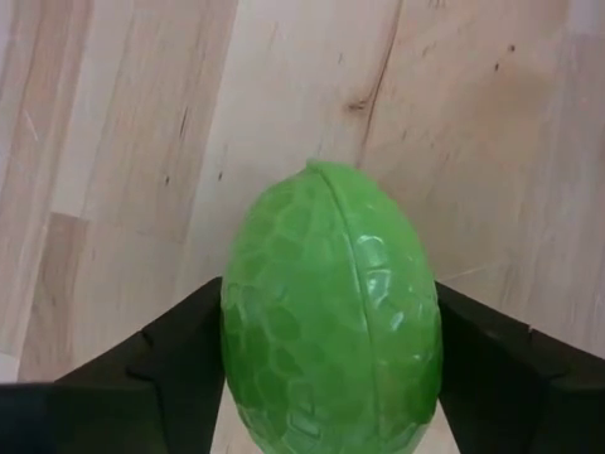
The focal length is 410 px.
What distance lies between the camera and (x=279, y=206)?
0.088m

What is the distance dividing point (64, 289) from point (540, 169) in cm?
14.9

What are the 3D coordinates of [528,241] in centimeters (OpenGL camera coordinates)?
(6.4, -0.4, -11.9)

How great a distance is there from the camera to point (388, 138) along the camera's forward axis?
116 millimetres

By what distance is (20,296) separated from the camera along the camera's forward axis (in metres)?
0.132

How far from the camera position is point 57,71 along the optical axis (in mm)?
120

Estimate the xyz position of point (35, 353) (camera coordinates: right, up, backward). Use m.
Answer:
(-0.091, -0.043, -0.135)

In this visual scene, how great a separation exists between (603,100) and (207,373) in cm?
12.1

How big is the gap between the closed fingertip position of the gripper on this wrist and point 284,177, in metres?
0.036

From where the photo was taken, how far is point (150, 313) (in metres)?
0.129

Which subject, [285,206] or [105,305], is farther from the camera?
[105,305]

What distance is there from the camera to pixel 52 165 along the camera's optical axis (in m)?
0.125

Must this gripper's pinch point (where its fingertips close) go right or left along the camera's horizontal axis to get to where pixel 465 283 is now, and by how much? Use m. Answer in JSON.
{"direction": "right", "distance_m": 0.042}

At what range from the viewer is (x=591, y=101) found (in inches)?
4.39

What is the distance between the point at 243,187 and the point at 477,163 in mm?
67

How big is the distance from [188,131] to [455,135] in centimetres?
7.6

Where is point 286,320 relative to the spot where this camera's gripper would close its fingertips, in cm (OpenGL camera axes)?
(-0.9, 0.1, 3.1)

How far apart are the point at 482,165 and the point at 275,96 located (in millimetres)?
61

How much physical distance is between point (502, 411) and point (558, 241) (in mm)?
68

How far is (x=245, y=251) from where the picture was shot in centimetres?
8.7

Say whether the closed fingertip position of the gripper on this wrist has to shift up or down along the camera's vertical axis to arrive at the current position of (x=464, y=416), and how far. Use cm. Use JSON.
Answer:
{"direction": "down", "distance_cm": 1.9}

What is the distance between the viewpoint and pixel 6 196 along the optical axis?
0.417 ft

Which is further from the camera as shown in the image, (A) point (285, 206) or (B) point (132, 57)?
(B) point (132, 57)

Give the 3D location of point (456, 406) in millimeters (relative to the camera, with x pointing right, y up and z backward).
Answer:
(32, -37, -85)

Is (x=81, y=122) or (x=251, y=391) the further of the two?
(x=81, y=122)
